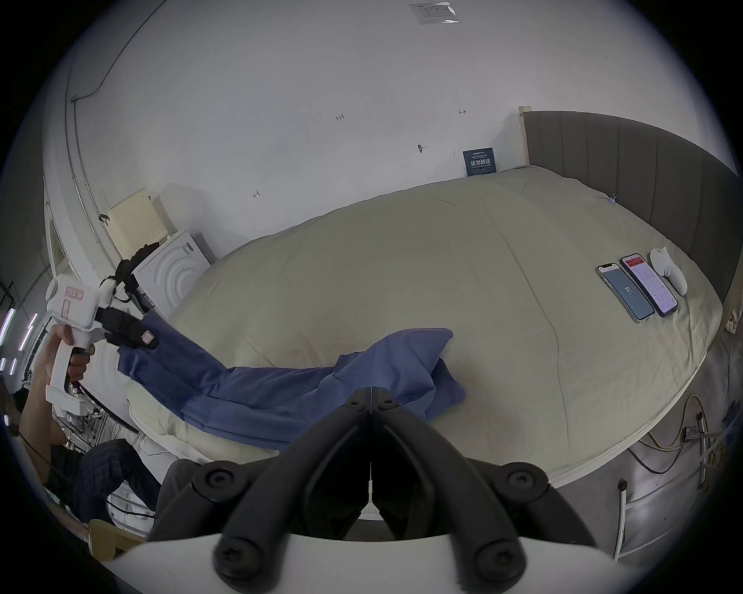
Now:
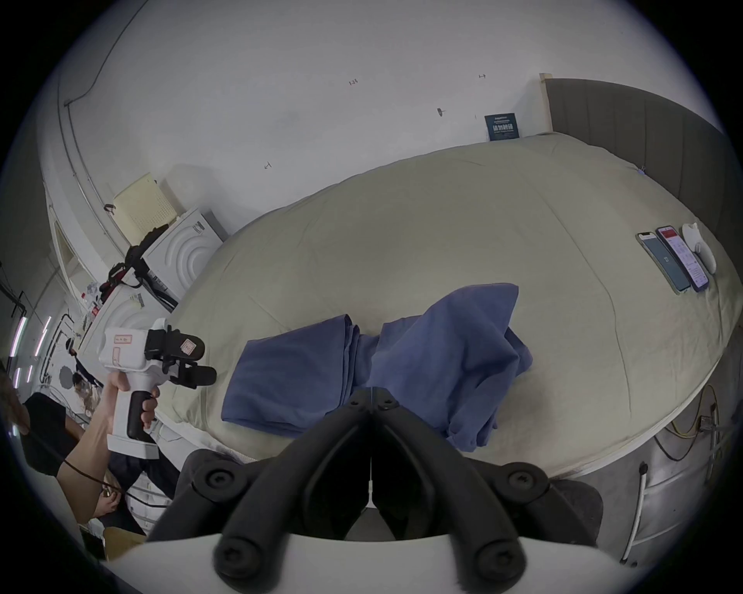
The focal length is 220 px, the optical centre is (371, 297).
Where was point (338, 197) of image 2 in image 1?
[319, 231]
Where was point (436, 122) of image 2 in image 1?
[415, 157]
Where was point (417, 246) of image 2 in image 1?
[379, 287]
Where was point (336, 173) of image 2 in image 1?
[320, 205]
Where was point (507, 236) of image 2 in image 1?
[461, 278]
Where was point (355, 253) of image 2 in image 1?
[326, 291]
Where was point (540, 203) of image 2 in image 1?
[499, 243]
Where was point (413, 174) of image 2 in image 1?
[389, 212]
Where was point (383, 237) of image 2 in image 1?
[351, 276]
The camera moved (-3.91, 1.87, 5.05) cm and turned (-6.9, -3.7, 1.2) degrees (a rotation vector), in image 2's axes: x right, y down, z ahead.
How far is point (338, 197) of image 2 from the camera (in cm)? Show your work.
Same point in image 1: (319, 231)
Lens distortion: too large to triangulate
Estimated depth ≈ 79.0 cm
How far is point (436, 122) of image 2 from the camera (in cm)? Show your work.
Same point in image 1: (415, 157)
Lens distortion: too large to triangulate
Estimated depth ≈ 82.7 cm
